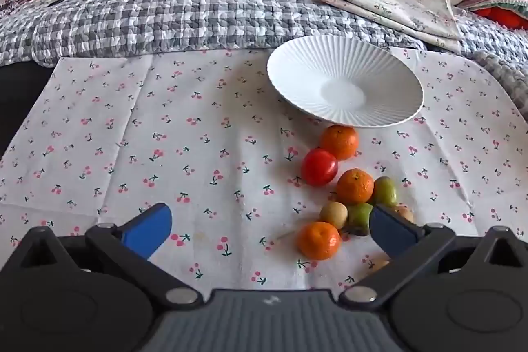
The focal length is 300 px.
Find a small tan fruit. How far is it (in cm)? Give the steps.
Location: (334, 213)
Endpoints: (322, 207), (346, 220)
Apparent span = sqrt((346 - 322)^2 + (220 - 207)^2) = 27 px
Physical span: about 2.5 cm
Depth = focal length * physical span / apparent span = 300 * 2.5 / 27 = 27.8 cm
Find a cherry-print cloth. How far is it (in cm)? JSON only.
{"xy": [196, 132], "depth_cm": 36.0}
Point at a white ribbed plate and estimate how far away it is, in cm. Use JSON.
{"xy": [343, 80], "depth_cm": 44.0}
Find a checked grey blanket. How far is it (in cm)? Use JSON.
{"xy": [191, 1], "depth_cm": 49.0}
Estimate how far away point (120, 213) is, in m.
0.271
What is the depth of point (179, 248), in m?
0.254
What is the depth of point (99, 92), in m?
0.403
